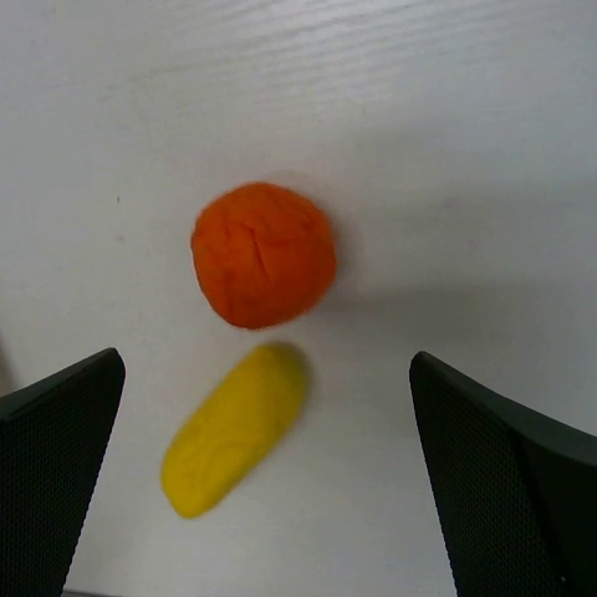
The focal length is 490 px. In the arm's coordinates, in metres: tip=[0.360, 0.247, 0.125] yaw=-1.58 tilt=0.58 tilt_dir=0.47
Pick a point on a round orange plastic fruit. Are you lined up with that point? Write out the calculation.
Round orange plastic fruit: at (263, 241)
Where the gripper would land: (317, 289)
Offset right in the image ≈ -0.018 m
Offset up in the image ≈ 0.023 m
Image right, in the arm's axes = (cos(yaw), sin(yaw)) = (cos(-1.58), sin(-1.58)) = (-0.009, -1.000)
Image up, in the arm's axes = (-sin(yaw), cos(yaw)) = (1.000, -0.009)
Move = offset right × image right + offset up × image up = -0.018 × (-0.009, -1.000) + 0.023 × (1.000, -0.009) = (0.023, 0.018) m
Goal = tip + move = (0.360, 0.247) + (0.023, 0.018) = (0.383, 0.265) m
Length of the move = √(0.023² + 0.018²) = 0.029 m
Lined up (within 0.02 m)? 0.029 ≥ 0.02, so no
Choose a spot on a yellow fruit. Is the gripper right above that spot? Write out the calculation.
Yellow fruit: at (254, 404)
Where the gripper would land: (317, 289)
Offset right in the image ≈ -0.034 m
Offset up in the image ≈ -0.071 m
Image right, in the arm's axes = (cos(yaw), sin(yaw)) = (cos(-1.58), sin(-1.58)) = (-0.009, -1.000)
Image up, in the arm's axes = (-sin(yaw), cos(yaw)) = (1.000, -0.009)
Move = offset right × image right + offset up × image up = -0.034 × (-0.009, -1.000) + (-0.071) × (1.000, -0.009) = (-0.071, 0.035) m
Goal = tip + move = (0.360, 0.247) + (-0.071, 0.035) = (0.289, 0.282) m
Length of the move = √((-0.071)² + 0.035²) = 0.079 m
Lined up (within 0.02 m)? 0.079 ≥ 0.02, so no
